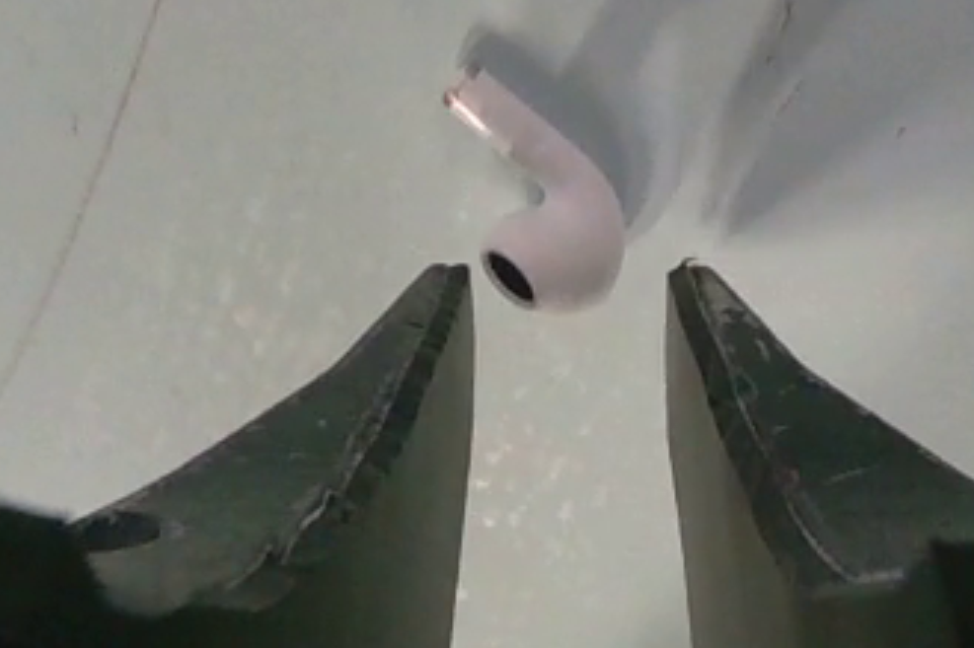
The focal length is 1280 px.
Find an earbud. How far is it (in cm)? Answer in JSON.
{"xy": [558, 241], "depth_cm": 15.5}
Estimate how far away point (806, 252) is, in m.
0.15
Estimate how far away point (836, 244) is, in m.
0.15
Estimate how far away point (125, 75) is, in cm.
16.0
